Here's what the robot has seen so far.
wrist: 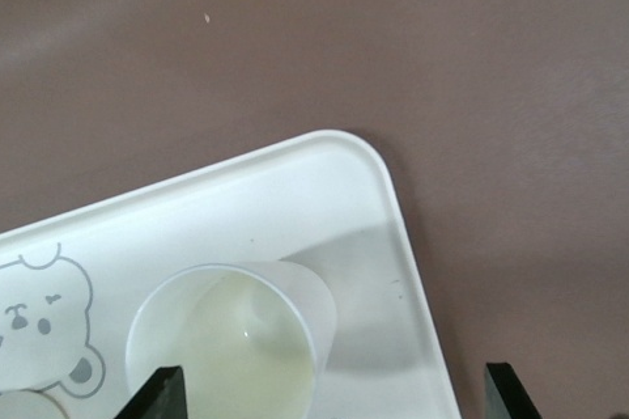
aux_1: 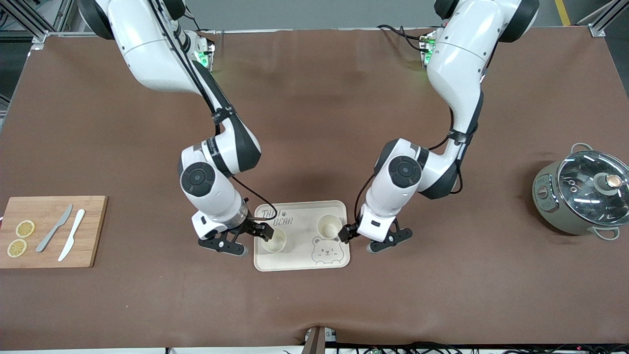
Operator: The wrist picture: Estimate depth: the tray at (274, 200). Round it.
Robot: 27 centimetres
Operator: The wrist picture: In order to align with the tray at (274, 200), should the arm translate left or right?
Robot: Left
